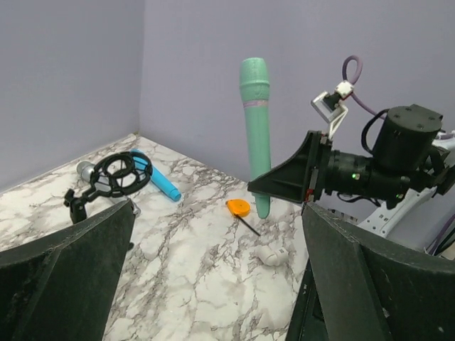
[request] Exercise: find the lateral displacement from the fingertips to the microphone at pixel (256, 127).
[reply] right 4.5 centimeters
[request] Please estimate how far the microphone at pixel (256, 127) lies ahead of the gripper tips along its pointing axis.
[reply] about 22.8 centimeters
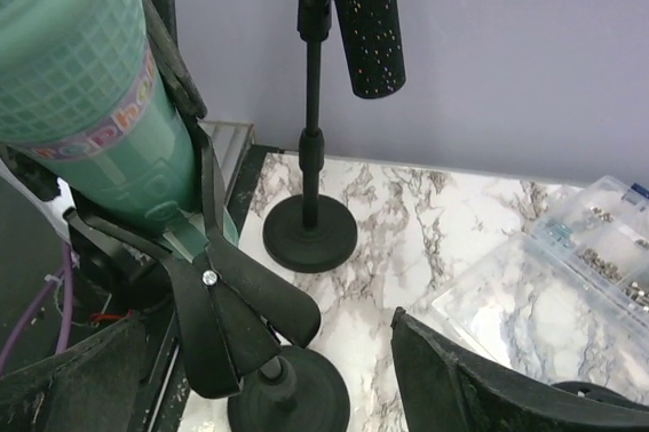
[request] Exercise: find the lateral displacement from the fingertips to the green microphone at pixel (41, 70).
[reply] left 2.9 centimeters
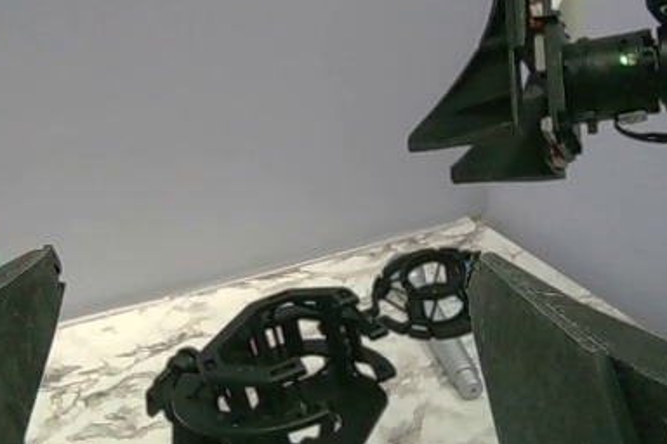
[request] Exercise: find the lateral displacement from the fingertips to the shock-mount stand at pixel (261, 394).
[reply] left 0.6 centimeters
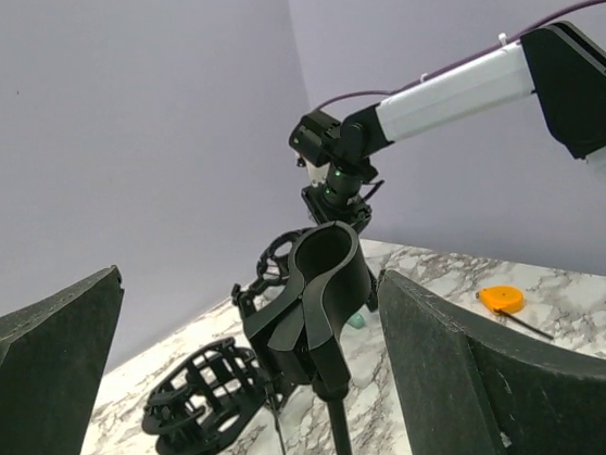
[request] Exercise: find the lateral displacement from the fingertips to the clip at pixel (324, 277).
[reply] right 3.9 centimeters
